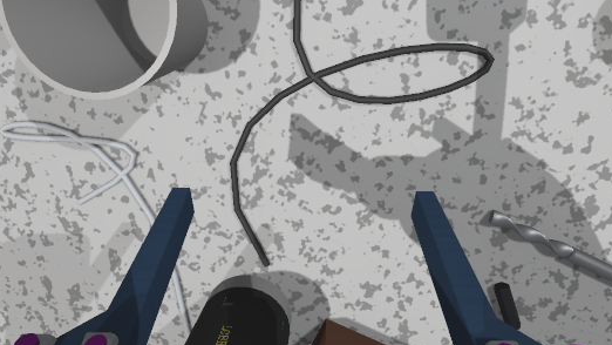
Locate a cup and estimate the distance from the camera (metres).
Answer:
(99, 19), 0.209 metres

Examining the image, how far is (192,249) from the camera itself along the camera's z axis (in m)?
0.270

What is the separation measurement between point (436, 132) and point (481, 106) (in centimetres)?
2.9

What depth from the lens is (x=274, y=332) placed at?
23.4 centimetres

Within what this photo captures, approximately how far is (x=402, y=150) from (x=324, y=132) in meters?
0.050

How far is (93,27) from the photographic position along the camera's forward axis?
0.205 m

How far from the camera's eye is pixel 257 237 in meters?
0.265

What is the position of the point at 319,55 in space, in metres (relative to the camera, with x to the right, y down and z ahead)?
(0.008, -0.069, 0.231)

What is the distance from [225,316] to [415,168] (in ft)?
0.475

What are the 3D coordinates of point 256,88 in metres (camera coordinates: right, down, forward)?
(-0.030, -0.051, 0.238)

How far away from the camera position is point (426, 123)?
238 mm

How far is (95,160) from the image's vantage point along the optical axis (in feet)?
0.842

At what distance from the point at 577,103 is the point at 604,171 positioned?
0.152 ft

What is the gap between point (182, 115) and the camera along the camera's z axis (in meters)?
0.245

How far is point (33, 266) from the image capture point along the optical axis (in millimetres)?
281
